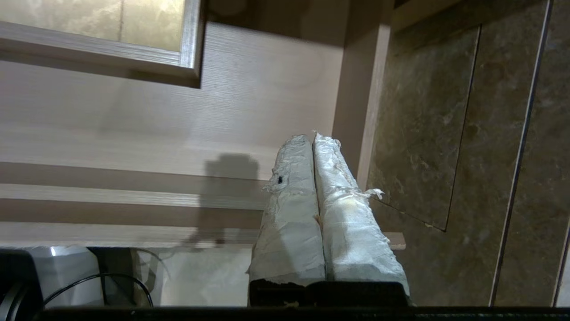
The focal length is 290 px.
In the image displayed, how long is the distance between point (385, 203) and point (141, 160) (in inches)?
17.25

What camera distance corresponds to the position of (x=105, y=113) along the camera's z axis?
0.42 m

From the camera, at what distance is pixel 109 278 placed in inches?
20.38

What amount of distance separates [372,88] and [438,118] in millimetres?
117

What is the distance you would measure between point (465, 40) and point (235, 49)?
0.33 m

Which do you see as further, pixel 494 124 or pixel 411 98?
pixel 411 98

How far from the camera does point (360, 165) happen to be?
0.42 m

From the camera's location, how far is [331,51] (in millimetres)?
490

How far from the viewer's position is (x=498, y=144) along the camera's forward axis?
333 mm

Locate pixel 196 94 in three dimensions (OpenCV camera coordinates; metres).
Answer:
(-0.143, -0.106, 0.447)

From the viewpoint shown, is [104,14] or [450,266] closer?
[450,266]

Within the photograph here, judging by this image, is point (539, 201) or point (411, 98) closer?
point (539, 201)

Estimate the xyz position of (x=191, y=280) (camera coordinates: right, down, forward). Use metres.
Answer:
(-0.256, 0.317, 0.758)

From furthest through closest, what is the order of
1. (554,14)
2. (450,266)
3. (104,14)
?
(104,14), (450,266), (554,14)

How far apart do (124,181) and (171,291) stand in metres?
0.48

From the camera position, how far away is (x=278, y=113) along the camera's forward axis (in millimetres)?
485

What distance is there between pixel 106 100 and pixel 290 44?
29.6cm

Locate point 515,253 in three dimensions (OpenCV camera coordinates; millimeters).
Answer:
(250, 100, 309)

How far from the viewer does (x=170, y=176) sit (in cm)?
44.4

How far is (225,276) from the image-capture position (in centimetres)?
78.1

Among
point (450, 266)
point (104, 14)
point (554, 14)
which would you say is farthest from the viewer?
point (104, 14)

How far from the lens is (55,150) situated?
0.41 metres

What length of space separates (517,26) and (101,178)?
0.55 m
